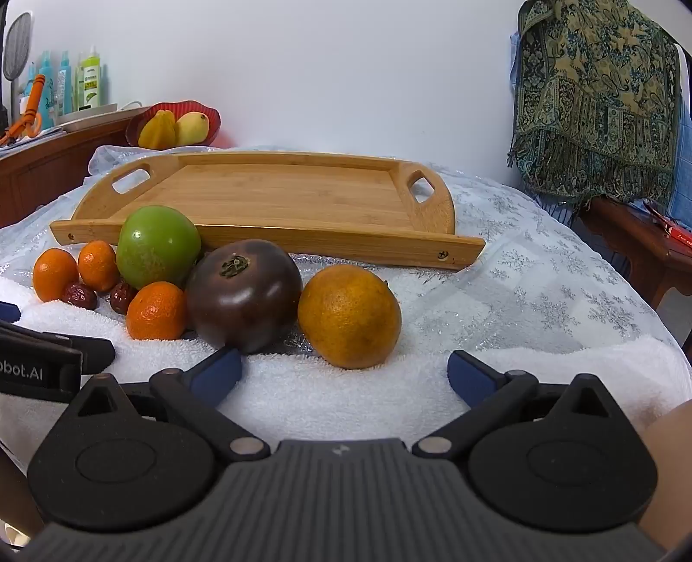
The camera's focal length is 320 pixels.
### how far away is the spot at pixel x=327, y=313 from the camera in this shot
approx. 13.8 centimetres

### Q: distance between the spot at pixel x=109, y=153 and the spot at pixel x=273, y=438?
approx. 59.4 centimetres

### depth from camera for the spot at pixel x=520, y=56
approx. 53.7 centimetres

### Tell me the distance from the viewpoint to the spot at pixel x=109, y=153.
approx. 44.3 centimetres

